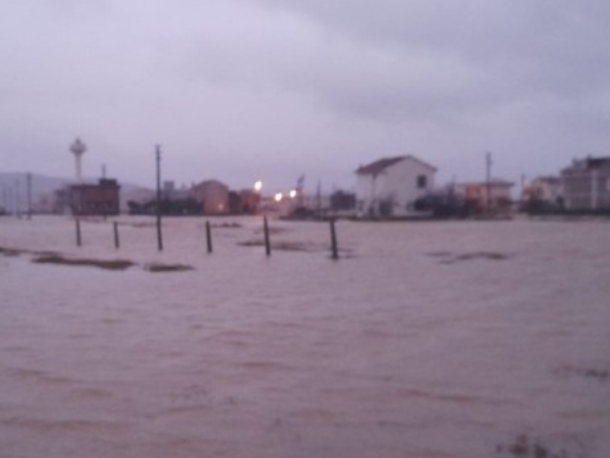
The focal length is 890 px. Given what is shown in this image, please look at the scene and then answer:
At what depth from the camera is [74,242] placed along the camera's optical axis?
3975 centimetres

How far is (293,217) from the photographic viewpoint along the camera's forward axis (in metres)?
72.2

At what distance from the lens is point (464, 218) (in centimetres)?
5733

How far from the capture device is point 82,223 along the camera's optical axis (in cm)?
6822

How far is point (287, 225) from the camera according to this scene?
190 feet

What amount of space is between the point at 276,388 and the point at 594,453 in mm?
3127

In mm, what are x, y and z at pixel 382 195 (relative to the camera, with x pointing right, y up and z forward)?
(5237, 2250, 61701)

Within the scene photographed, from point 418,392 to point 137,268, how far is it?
1663cm

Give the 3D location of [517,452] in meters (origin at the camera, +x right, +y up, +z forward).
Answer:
(1.42, -1.50, 6.09)

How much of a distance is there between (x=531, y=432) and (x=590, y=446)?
0.49m

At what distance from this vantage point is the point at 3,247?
3513 cm

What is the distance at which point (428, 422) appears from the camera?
274 inches

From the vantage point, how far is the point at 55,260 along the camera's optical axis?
27091 mm

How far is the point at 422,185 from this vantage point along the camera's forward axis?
206 feet

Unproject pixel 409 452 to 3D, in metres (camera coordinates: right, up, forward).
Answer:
(0.71, -1.54, 6.19)

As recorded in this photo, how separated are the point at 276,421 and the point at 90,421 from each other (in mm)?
1525
